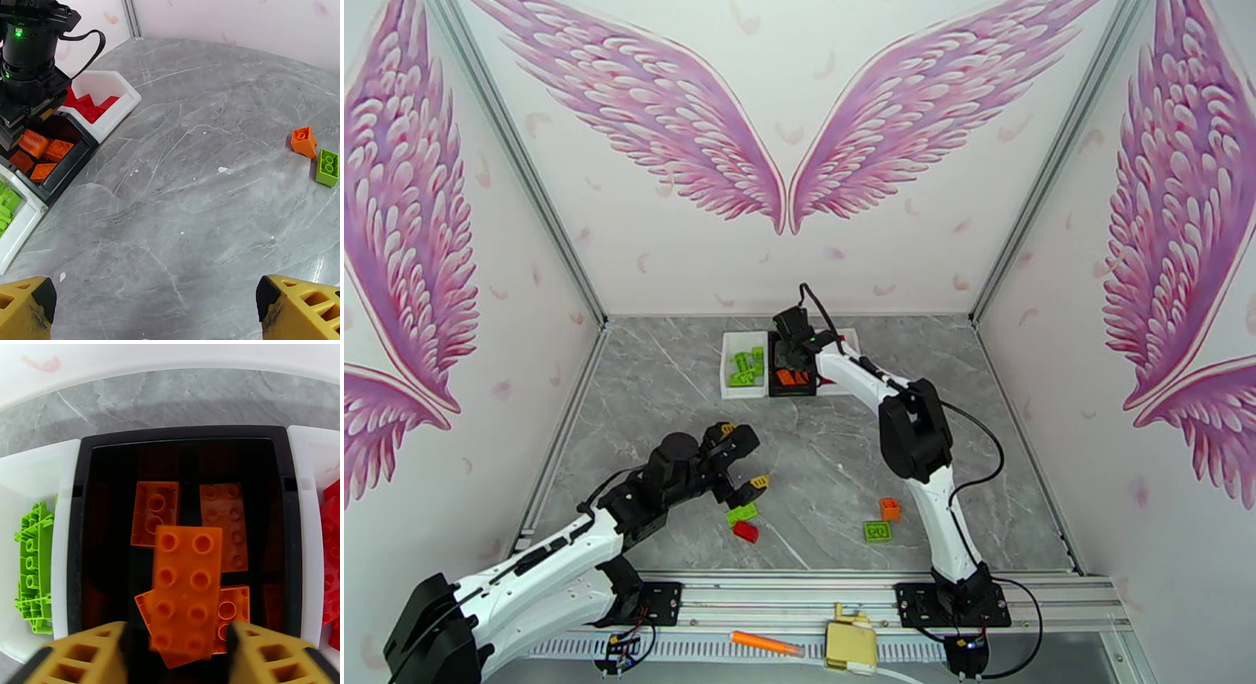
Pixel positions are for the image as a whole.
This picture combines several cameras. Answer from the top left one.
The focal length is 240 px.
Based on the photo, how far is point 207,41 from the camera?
60.9 cm

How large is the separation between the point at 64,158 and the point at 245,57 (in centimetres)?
48.0

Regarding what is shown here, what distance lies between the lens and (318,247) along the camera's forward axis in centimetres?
22.3

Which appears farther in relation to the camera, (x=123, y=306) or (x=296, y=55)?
(x=296, y=55)

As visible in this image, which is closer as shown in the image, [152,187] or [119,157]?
[152,187]

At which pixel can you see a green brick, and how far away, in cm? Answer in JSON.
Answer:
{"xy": [327, 167], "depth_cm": 26.8}

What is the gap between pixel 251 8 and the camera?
505 millimetres

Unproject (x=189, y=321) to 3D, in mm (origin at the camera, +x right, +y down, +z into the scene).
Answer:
(22, 153, 199)

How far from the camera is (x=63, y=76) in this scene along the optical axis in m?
0.242

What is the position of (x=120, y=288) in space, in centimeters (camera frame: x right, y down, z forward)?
(-5.4, 13.0, 23.0)

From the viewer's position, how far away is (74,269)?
9.78 inches

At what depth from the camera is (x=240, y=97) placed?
408mm

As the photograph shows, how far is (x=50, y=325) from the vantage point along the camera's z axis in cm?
7.5

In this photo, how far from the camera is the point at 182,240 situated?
0.258m

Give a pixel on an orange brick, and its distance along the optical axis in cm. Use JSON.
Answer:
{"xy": [304, 140], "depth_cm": 29.1}

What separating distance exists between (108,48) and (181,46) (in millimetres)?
263

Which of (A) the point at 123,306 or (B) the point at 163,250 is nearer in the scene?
(A) the point at 123,306

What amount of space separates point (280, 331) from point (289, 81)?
0.497 metres

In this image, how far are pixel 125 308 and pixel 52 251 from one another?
126mm
